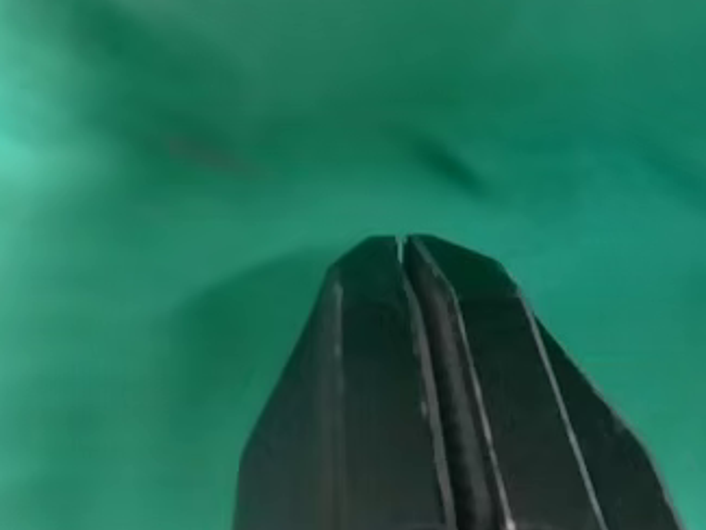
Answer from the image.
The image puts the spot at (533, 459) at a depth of 0.065 m.
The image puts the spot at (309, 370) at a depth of 0.068 m.
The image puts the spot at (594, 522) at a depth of 0.063 m.
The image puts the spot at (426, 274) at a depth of 0.077 m.
